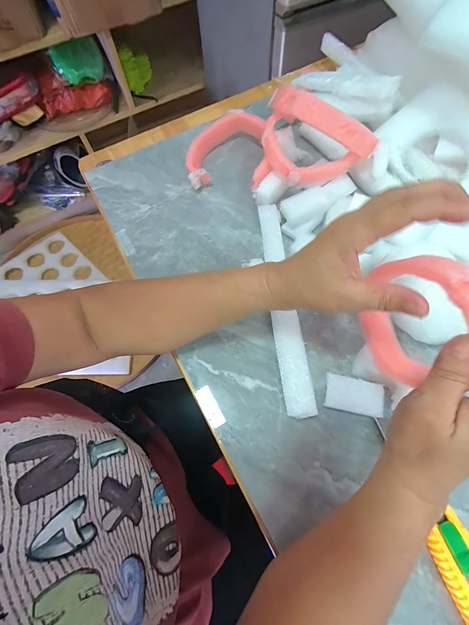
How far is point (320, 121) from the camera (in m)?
0.304
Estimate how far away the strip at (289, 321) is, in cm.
32.1
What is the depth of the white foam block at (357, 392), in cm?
28.0
